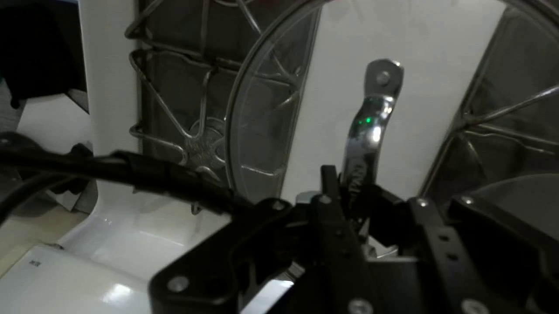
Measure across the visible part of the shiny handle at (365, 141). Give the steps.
Real span ≈ 6.6 cm
Opposite edges: (352, 192), (389, 59)
Span in pixels = √((389 − 352)² + (192 − 59)²) = 138 px
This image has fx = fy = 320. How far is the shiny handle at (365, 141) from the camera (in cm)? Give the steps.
Distance from the camera = focal length × real span / span in pixels = 320 × 6.6 / 138 = 15.3 cm
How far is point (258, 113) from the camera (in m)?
0.397
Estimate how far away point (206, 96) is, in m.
0.407
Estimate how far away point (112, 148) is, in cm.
47.7
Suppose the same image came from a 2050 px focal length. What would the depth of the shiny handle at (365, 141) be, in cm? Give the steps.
Distance from the camera = focal length × real span / span in pixels = 2050 × 6.6 / 138 = 98.0 cm
